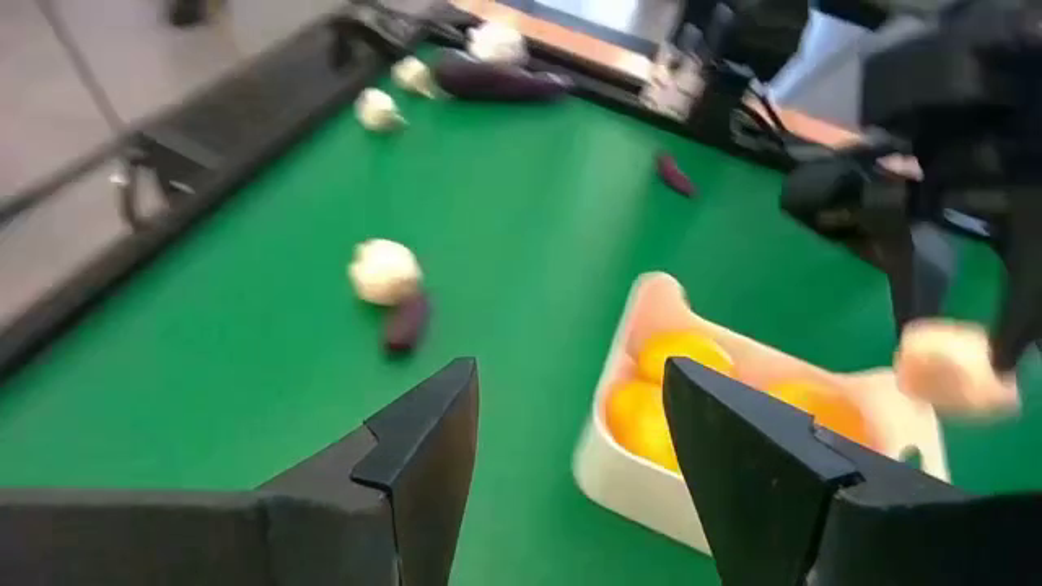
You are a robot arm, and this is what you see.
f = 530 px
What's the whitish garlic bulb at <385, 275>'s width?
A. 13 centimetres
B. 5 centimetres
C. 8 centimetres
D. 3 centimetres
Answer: B
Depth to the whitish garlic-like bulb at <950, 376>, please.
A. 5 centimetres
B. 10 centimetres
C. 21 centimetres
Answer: C
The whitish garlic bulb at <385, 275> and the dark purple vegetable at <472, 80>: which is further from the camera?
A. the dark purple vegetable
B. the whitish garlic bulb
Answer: A
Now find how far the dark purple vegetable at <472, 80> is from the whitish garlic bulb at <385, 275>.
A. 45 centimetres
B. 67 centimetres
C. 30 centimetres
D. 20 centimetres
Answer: C
